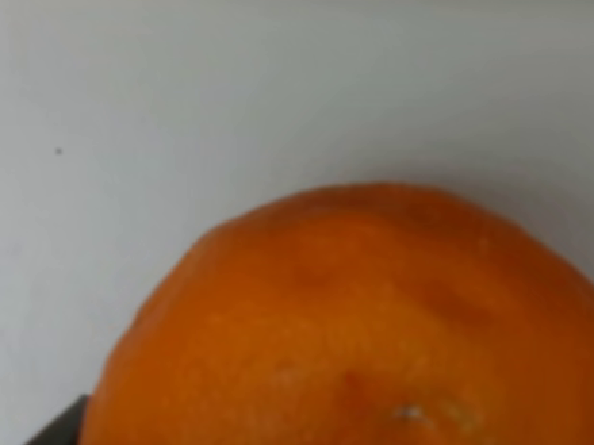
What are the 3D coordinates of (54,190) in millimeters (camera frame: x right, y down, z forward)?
(-45, -6, 157)

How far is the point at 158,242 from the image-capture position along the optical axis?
0.503ft

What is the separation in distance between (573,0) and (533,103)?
0.066ft

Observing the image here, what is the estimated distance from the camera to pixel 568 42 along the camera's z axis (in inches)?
5.75

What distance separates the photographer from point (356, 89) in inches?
5.93

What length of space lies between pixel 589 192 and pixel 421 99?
3.4cm

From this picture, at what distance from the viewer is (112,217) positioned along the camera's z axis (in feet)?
0.508

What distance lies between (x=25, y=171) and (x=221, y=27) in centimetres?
4.6

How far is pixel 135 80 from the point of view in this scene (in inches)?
6.17

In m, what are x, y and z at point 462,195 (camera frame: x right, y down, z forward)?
(0.030, -0.005, 0.147)

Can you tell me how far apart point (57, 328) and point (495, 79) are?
93mm

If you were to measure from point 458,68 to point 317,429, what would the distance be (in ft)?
0.284

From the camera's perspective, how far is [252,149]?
0.500 feet

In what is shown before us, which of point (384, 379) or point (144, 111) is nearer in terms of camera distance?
point (384, 379)

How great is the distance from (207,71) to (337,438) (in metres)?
0.090

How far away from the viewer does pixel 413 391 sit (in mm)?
83

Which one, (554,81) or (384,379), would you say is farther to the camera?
(554,81)

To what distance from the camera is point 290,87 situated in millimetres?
152

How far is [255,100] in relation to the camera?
0.503 feet

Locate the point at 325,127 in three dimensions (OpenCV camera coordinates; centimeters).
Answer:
(0.5, -1.8, 15.1)
